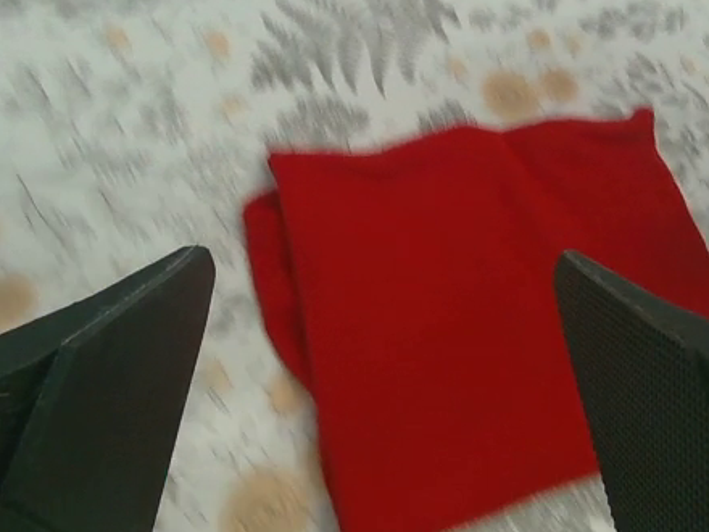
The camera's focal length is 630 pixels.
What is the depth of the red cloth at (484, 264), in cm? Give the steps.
Physical size ≈ 20.4 cm
Edges: (437, 135), (563, 482)
Apparent size = √((563 - 437)² + (482 - 135)²) = 369 px
Depth = focal length × physical size / apparent size = 630 × 20.4 / 369 = 34.8 cm
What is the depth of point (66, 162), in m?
0.334
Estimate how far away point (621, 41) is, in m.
0.473
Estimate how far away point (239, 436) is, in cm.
30.3
